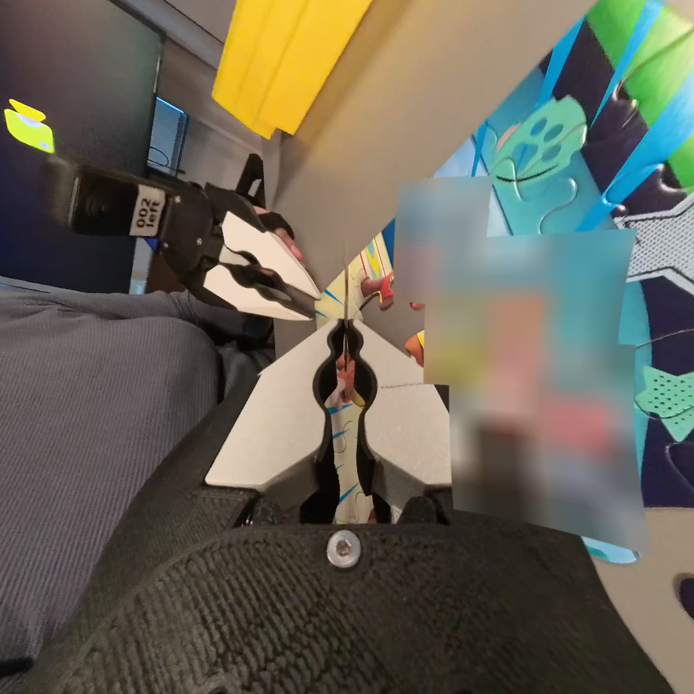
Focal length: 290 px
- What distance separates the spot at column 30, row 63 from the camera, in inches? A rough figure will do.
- 41 in.
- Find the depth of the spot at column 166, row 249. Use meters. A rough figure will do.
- 0.26 m.
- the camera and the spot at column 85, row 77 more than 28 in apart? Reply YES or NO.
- YES.
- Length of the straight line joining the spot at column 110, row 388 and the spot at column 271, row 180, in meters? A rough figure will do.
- 0.36 m.
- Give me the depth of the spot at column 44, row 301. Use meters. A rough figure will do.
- 0.35 m.
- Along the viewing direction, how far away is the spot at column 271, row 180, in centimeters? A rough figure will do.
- 45 cm.
